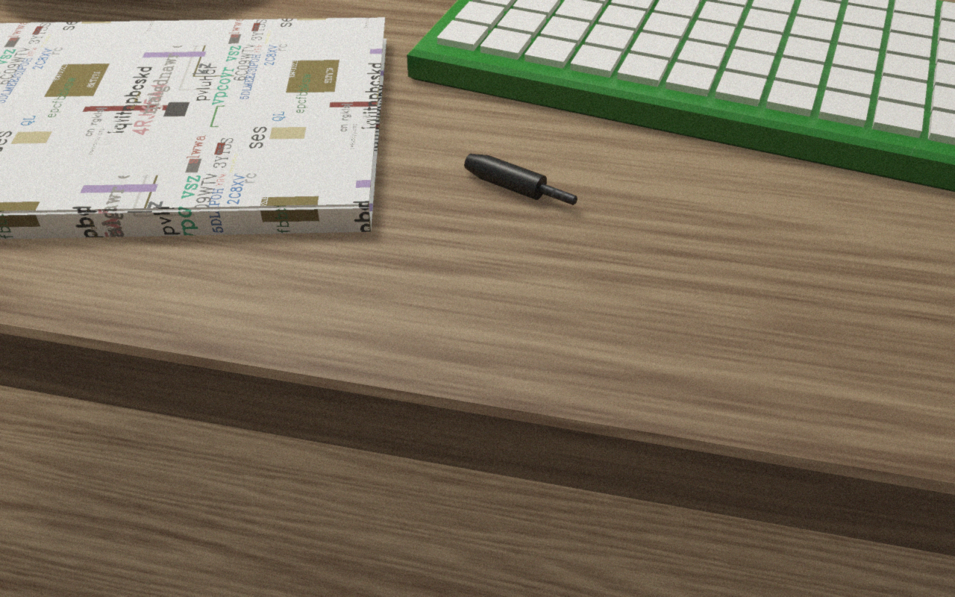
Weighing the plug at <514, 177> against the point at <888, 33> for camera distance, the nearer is the plug at <514, 177>.
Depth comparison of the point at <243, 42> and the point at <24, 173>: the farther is the point at <243, 42>.
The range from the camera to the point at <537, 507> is 115.0 centimetres.
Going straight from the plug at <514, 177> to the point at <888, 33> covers 18.3 centimetres.
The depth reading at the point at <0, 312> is 29.5 centimetres.
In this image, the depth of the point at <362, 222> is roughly 32.1 centimetres.
